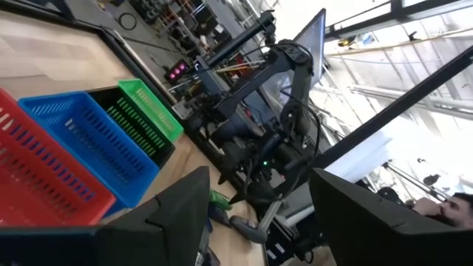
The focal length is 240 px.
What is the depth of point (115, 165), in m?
0.376
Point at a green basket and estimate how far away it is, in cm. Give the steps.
Position in the image: (134, 87)
Endpoints: (126, 79), (179, 136)
Size in the image = √((179 - 126)² + (136 - 79)²) = 78 px
Real size ≈ 16.8 cm
Depth = focal length × real size / size in the image = 240 × 16.8 / 78 = 51.7 cm
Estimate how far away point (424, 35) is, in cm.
308.9
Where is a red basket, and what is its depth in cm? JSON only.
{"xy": [53, 195], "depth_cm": 24.7}
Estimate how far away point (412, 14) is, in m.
2.039
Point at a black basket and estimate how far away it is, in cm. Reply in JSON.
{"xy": [112, 99], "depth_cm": 45.7}
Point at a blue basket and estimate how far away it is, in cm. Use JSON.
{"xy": [68, 114], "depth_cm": 34.1}
